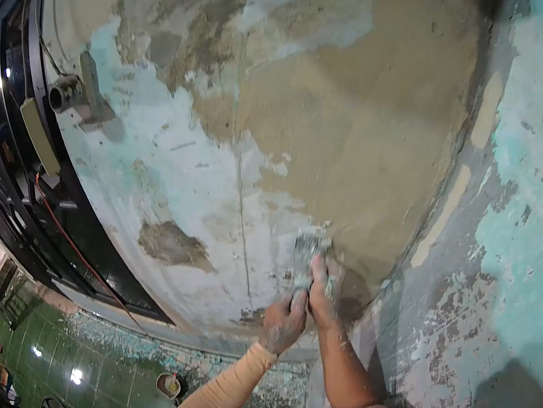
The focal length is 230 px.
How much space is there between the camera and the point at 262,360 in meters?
0.306

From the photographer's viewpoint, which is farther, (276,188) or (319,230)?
(319,230)

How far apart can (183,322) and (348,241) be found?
83.2cm

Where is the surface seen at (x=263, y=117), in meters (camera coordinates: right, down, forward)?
(-0.010, -0.109, 0.270)

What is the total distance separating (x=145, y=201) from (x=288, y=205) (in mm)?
270

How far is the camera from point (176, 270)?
1.779ft

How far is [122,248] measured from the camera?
1.689 ft

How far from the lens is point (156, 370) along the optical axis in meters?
1.106

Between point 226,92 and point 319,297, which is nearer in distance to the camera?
point 226,92

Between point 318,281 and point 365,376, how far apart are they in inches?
9.22

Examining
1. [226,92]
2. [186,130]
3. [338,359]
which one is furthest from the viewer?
[338,359]

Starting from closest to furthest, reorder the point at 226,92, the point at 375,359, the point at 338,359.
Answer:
the point at 226,92 → the point at 338,359 → the point at 375,359

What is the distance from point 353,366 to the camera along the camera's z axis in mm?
317

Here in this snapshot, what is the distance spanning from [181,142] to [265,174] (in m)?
0.133

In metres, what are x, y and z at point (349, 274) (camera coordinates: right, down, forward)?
(0.179, 0.160, 0.477)

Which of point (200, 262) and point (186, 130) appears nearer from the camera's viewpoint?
point (186, 130)

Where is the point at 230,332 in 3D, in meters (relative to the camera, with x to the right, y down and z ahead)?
(-0.176, 0.546, 0.845)

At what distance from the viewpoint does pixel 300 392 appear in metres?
1.077

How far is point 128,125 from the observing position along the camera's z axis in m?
0.285

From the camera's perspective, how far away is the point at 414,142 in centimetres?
26.0

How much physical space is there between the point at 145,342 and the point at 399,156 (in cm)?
184.6

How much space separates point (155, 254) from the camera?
506 millimetres

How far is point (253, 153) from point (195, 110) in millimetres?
100
